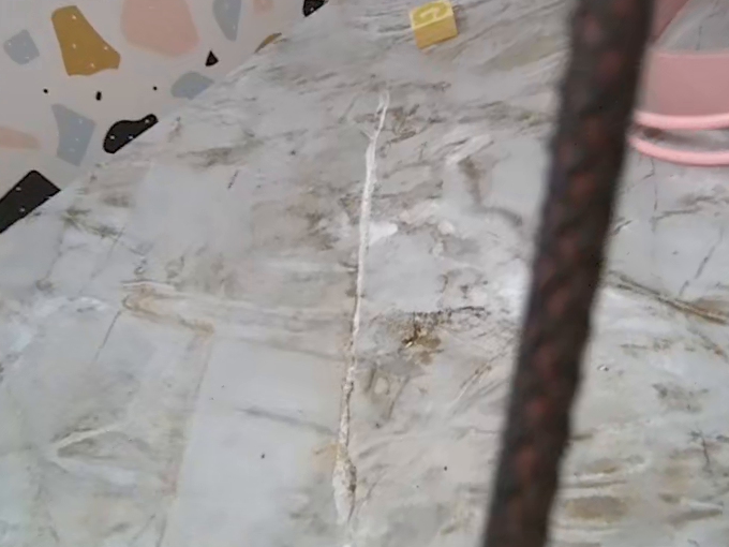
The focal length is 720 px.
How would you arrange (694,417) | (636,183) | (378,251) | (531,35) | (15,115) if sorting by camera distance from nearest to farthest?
1. (694,417)
2. (636,183)
3. (378,251)
4. (531,35)
5. (15,115)

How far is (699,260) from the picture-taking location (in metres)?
0.313

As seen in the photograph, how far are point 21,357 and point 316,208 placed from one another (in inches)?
7.42

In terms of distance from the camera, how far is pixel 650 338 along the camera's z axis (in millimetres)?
295

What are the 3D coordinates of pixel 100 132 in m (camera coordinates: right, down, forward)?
(-0.215, -0.105, 0.639)

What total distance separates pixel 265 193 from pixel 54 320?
14.4 centimetres

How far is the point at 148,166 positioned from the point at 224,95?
3.11 inches

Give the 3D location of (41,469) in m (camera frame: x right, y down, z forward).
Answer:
(-0.159, 0.093, 0.371)

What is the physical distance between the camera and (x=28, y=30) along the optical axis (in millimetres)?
587

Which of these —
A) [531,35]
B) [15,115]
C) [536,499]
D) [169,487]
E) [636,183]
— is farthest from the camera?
[15,115]

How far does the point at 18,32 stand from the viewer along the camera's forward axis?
58.4 centimetres

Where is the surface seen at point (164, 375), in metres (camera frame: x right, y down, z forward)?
(-0.102, 0.052, 0.385)

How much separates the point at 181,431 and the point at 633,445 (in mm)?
210

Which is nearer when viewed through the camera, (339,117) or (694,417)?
(694,417)

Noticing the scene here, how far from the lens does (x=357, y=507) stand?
0.952ft

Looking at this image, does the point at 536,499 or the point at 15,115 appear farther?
the point at 15,115

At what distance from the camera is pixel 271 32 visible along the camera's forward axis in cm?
69.1

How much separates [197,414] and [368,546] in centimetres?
12.1

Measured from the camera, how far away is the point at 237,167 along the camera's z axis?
50.0 centimetres

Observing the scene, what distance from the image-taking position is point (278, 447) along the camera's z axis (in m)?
0.326

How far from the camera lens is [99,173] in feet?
1.834

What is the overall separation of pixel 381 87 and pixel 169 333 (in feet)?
0.702

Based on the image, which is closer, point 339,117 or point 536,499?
point 536,499
